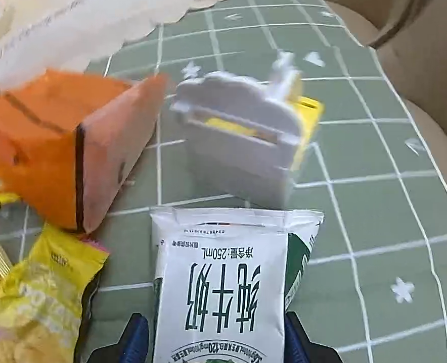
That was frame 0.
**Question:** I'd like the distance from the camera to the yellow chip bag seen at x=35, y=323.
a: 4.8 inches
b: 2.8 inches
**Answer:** a

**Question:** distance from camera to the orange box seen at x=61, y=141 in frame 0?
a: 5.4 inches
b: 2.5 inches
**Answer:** a

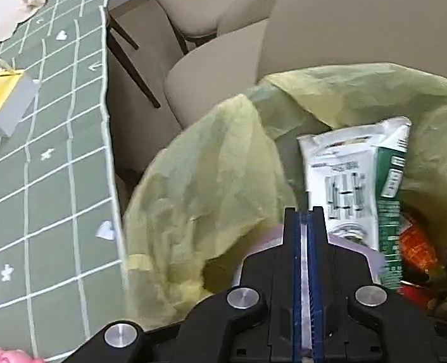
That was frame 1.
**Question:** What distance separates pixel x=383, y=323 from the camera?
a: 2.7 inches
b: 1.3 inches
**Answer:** a

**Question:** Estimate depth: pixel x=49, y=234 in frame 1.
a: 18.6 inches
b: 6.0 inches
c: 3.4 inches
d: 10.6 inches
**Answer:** d

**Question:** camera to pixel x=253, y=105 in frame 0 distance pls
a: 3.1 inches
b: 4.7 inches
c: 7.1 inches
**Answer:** b

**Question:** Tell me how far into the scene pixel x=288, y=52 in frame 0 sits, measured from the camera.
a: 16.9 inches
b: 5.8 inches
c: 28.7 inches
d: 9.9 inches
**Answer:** d

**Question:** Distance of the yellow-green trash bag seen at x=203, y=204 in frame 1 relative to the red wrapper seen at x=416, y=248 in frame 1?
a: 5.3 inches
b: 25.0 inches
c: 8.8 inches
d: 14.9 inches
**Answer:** a

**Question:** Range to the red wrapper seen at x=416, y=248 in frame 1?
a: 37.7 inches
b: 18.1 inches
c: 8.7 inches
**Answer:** c

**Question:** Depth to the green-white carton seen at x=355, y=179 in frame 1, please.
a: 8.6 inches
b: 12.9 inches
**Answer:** a

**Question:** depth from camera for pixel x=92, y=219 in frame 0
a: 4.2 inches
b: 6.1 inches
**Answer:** b

